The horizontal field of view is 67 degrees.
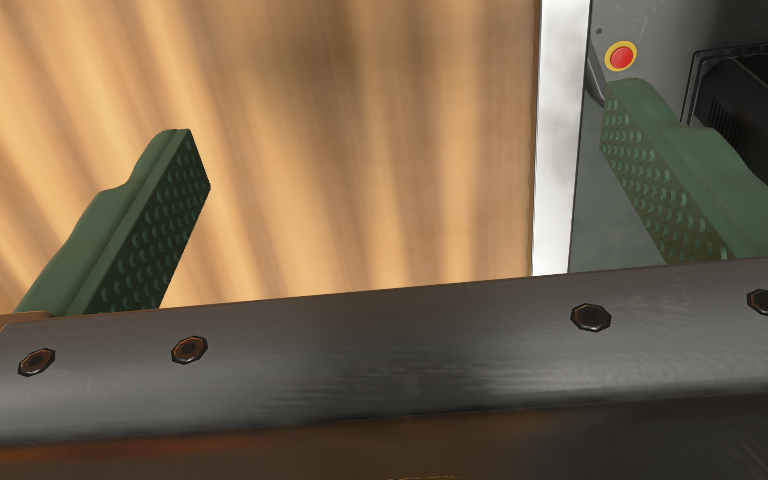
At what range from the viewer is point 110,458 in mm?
63

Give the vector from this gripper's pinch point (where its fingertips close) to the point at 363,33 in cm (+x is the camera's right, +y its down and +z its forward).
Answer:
(-1.4, -7.5, 13.0)

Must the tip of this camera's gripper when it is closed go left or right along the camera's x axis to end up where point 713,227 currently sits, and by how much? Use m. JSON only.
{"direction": "right", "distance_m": 0.054}

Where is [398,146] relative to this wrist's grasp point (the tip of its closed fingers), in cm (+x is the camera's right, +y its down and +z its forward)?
(0.5, -2.5, 16.9)

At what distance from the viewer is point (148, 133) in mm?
327

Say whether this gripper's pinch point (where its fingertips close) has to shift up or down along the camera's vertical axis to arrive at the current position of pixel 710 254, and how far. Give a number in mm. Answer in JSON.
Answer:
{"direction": "down", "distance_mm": 31}

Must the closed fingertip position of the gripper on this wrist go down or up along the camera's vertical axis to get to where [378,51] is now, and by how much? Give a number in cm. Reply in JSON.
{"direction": "up", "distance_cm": 6.8}

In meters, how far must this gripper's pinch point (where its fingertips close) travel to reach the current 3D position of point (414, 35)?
0.150

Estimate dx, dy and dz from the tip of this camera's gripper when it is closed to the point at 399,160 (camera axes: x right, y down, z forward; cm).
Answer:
(0.6, -1.7, 17.4)

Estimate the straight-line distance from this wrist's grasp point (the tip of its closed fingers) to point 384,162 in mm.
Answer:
176

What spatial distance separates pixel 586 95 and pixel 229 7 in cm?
105.2

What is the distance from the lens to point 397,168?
33.9 centimetres

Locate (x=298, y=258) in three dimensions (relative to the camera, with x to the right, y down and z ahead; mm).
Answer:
(-56, 12, 382)

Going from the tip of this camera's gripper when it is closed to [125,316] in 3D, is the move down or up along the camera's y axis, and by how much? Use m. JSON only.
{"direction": "down", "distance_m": 0.039}

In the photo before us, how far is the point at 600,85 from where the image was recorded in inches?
36.34

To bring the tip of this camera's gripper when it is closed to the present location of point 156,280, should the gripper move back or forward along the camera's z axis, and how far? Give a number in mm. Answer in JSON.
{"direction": "back", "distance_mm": 30}

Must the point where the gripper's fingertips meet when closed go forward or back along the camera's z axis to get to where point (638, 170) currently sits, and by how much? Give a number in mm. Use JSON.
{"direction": "back", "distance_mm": 29}

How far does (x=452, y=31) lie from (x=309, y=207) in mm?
134

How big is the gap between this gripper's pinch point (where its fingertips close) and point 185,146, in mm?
57

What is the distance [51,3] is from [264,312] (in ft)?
0.925
